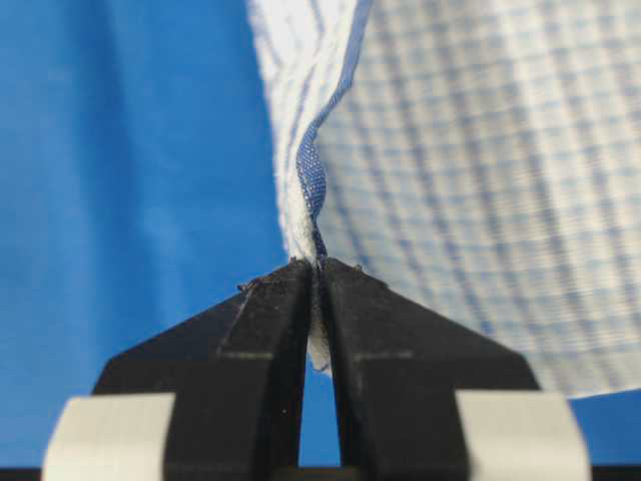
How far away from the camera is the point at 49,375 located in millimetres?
294

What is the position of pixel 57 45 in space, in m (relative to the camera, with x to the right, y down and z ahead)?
(-0.132, -0.103, 0.332)

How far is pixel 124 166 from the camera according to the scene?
31.4 centimetres

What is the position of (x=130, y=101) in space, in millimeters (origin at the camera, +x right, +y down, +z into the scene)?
(-91, -72, 320)

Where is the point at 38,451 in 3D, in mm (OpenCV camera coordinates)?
(-124, 91, 291)

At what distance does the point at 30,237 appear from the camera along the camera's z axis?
30.7 cm

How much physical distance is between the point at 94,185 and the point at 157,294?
64 millimetres

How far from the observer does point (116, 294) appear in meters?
0.30

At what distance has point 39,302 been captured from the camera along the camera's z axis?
11.81 inches

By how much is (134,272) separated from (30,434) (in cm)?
8.5

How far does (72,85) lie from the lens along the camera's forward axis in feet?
1.08

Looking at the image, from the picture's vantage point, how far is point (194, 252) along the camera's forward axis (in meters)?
0.30

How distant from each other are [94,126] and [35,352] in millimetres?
113

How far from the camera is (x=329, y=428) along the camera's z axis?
29.2 cm

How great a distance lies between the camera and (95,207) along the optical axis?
31.2 cm

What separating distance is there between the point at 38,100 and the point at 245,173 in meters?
0.11

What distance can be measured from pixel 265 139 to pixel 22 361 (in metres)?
0.15

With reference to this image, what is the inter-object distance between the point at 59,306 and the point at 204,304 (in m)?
0.07
